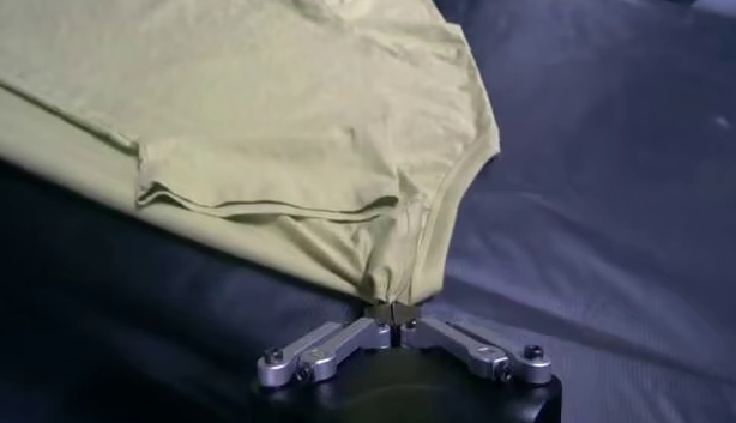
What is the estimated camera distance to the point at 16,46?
0.357 meters

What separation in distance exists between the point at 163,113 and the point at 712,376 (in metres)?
0.423

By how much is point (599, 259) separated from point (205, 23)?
1.350 feet

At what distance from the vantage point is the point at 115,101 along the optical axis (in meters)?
0.325

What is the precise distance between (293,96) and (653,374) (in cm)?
32.7

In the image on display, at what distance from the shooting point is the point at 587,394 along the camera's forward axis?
221 millimetres

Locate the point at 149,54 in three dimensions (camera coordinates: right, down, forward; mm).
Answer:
(-202, -145, 365)

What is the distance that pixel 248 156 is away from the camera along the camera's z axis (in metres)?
0.297

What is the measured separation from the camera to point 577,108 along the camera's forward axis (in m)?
0.370

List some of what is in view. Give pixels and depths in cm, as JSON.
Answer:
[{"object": "T-shirt", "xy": [261, 100], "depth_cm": 33.8}]

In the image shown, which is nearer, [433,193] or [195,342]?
[195,342]

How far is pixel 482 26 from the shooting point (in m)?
0.436

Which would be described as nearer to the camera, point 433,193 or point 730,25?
point 433,193

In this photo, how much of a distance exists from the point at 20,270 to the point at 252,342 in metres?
0.152

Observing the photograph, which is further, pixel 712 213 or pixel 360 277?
pixel 712 213

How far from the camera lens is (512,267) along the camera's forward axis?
0.874 ft

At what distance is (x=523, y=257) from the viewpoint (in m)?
0.272

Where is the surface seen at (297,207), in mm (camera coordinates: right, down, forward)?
(-47, -2, 267)
